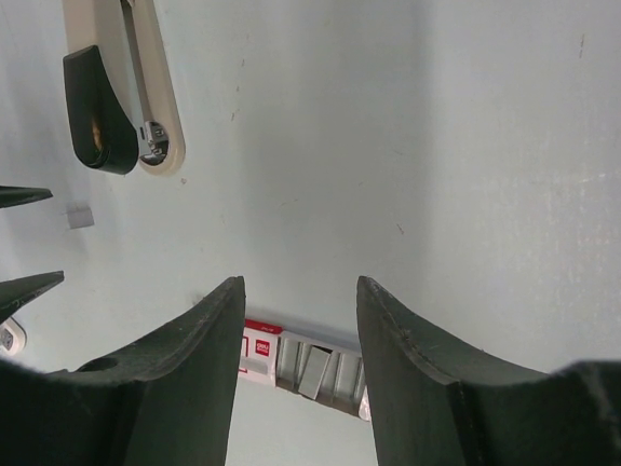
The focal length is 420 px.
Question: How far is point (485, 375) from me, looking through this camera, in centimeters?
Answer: 6.5 centimeters.

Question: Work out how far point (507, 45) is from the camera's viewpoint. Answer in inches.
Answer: 7.8 inches.

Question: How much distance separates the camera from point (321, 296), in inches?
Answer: 10.3 inches.

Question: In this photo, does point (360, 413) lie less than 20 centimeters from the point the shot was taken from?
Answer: No.

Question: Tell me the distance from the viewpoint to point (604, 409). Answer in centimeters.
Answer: 3.2 centimeters.

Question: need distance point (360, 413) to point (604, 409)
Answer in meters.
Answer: 0.243 meters.

